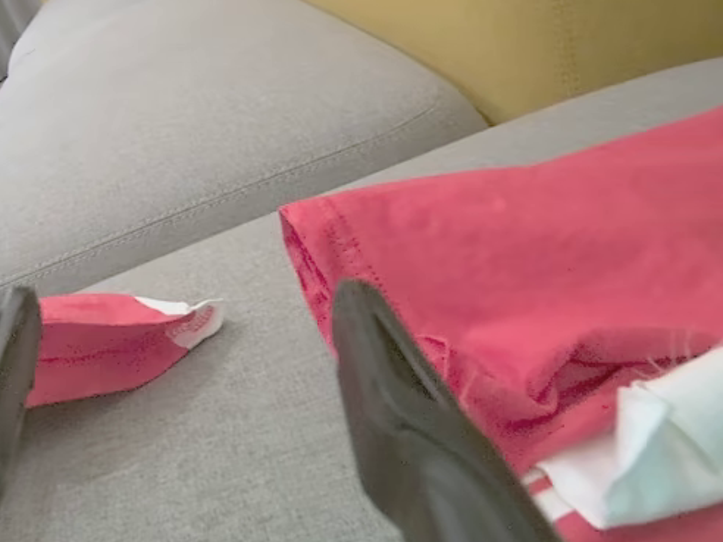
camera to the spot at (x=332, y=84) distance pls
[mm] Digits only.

637

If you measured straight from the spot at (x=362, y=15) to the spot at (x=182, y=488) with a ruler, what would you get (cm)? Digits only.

75.0

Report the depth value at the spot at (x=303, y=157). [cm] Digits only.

56.6

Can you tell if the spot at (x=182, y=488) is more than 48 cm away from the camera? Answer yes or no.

No

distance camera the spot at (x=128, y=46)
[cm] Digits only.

97.0

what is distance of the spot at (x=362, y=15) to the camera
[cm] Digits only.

88.0

